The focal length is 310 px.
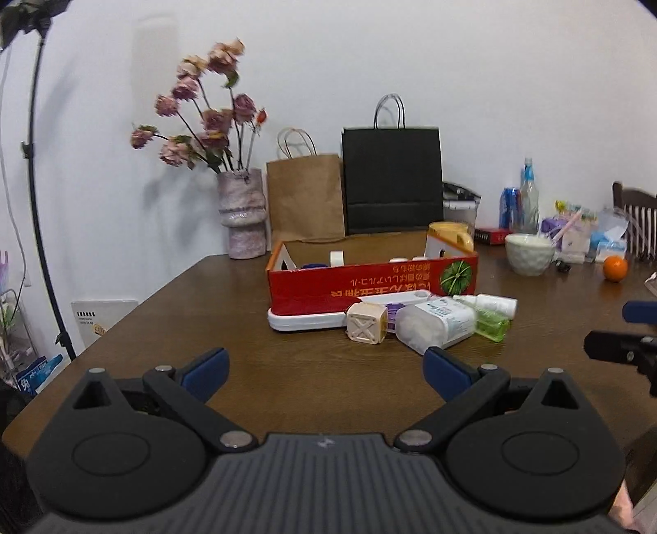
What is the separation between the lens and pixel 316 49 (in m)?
0.73

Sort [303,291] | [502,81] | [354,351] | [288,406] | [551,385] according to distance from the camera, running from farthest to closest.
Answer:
1. [502,81]
2. [303,291]
3. [354,351]
4. [288,406]
5. [551,385]

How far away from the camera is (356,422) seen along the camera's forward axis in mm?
241

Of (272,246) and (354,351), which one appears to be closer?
(354,351)

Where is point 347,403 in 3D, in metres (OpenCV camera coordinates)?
(0.019, 0.120, 0.266)

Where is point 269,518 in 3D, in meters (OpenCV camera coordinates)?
(-0.009, 0.040, 0.037)

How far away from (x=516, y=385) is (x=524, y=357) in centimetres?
27.2

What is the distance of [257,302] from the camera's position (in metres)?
0.51

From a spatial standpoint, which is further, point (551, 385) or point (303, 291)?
point (303, 291)

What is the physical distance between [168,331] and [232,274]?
0.28 meters

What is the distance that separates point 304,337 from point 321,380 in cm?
9.7

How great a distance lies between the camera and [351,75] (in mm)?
755

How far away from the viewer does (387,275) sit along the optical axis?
445 mm

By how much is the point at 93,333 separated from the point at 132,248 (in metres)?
0.49

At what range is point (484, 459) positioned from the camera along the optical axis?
0.05 metres

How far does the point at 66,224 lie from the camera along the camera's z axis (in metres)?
0.90

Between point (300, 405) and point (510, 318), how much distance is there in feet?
1.00

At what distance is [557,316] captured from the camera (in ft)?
1.20

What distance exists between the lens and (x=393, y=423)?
235 mm

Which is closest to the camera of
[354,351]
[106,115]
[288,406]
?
[288,406]

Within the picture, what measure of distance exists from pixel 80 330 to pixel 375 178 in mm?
1363

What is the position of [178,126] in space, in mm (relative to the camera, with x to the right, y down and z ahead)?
(-469, -466, 806)

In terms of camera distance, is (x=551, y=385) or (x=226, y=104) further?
(x=226, y=104)
